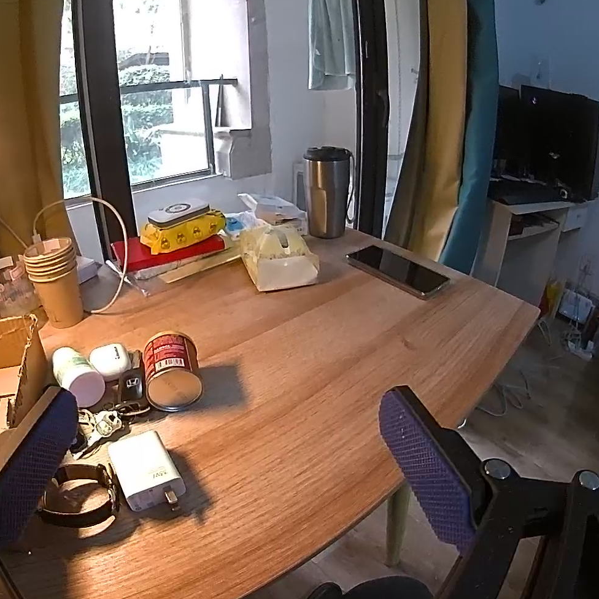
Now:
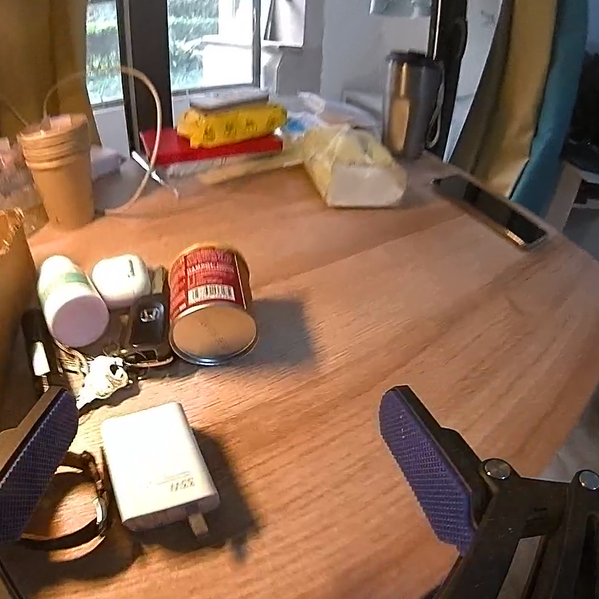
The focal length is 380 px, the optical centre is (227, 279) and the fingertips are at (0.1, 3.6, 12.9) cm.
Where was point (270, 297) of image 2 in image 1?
[214, 364]
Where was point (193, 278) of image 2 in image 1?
[157, 355]
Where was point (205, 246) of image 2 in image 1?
[165, 333]
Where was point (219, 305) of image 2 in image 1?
[175, 370]
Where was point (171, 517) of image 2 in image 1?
[156, 496]
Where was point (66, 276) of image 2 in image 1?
[73, 360]
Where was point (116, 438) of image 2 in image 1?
[118, 453]
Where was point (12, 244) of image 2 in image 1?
[32, 340]
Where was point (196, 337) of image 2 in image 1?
[163, 392]
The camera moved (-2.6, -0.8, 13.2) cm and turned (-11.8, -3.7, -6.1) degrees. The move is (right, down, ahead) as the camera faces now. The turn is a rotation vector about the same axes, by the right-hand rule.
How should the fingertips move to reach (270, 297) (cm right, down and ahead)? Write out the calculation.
In image 1: (214, 364)
Lens distortion: small
Without the rotation = (214, 364) rotated by (11.8, 3.7, 6.1) degrees = (234, 284)
Shift in x = 234 − 270 = -36 px
Pixels from centre = 234 − 227 = 7 px
Depth = (focal length × move right − pixels from centre × move ahead) ÷ shift = (380 × (-2.6) − 7 × 13.2) ÷ (-36) = (-988 − 92.4) ÷ (-36) = -1080.4 ÷ (-36) = 30.0 cm
Right of the camera = (x − centre x) × depth ÷ focal length = (270 − 227) × 30.0 ÷ 380 = 3.4 cm
Down from the camera = (y − centre y) × depth ÷ focal length = (297 − 279) × 30.0 ÷ 380 = 1.4 cm
Offset = (right, down, depth) − fingertips = (3.4, 1.4, 30.0) − (0.1, 3.6, 12.9) = (3.3, -2.2, 17.1) cm
Between the fingers? no
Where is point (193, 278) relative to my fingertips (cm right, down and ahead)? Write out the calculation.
In image 1: (157, 355)
Lens distortion: too large to triangulate
Depth by eye ≈ 23.3 cm
Right of the camera = (x − centre x) × depth ÷ focal length = (193 − 227) × 23.3 ÷ 380 = -2.1 cm
Down from the camera = (y − centre y) × depth ÷ focal length = (278 − 279) × 23.3 ÷ 380 = -0.1 cm
Offset = (right, down, depth) − fingertips = (-2.1, -0.1, 23.3) − (0.1, 3.6, 12.9) = (-2.2, -3.7, 10.4) cm
Between the fingers? no
